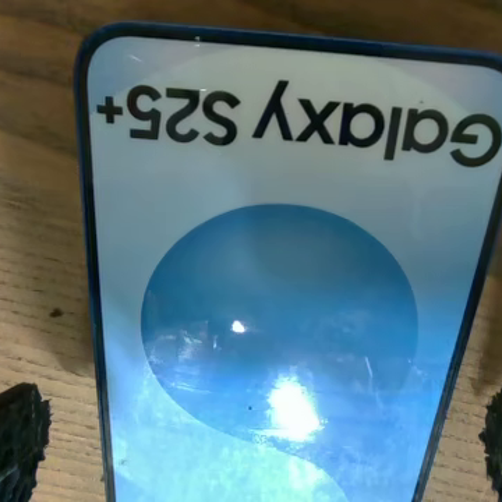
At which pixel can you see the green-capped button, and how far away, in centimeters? no green-capped button in view
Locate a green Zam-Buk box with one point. not visible
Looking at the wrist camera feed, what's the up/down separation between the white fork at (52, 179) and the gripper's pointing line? no white fork in this image
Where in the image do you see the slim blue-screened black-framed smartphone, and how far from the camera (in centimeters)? (294, 280), 8.6 cm
